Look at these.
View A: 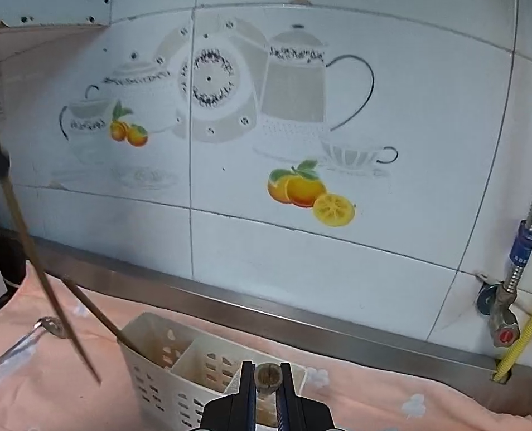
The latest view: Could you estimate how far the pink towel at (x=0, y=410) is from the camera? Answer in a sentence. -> The depth of the pink towel at (x=0, y=410) is 12.6 in.
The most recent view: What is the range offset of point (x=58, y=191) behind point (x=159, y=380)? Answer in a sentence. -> Depth-wise, point (x=58, y=191) exceeds point (x=159, y=380) by 7.7 in.
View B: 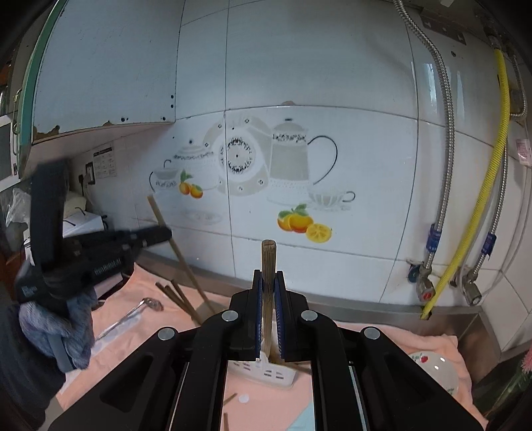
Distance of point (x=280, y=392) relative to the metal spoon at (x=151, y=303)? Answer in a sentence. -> The segment joining the metal spoon at (x=151, y=303) and point (x=280, y=392) has a length of 15.6 in.
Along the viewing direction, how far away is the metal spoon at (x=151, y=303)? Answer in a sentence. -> The metal spoon at (x=151, y=303) appears at a camera distance of 18.4 in.
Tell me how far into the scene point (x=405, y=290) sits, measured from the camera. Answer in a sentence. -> As far as I can tell, point (x=405, y=290) is 13.1 in from the camera.
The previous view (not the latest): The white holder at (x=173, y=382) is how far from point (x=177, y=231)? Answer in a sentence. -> The Euclidean distance from point (x=177, y=231) to the white holder at (x=173, y=382) measures 8.4 in.
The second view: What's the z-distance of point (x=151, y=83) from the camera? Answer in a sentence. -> The image puts point (x=151, y=83) at a depth of 10.7 in.
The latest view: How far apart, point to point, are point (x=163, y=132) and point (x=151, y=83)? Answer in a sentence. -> Taking depth into account, point (x=163, y=132) and point (x=151, y=83) are 4.9 in apart.
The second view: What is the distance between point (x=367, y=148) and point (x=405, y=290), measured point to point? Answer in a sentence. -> A straight line from point (x=367, y=148) to point (x=405, y=290) would be 11.5 in long.
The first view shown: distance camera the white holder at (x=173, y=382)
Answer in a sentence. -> The camera is separated from the white holder at (x=173, y=382) by 11.3 in.
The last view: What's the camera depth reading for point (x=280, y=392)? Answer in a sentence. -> Along the camera's viewing axis, point (x=280, y=392) is 11.6 in out.
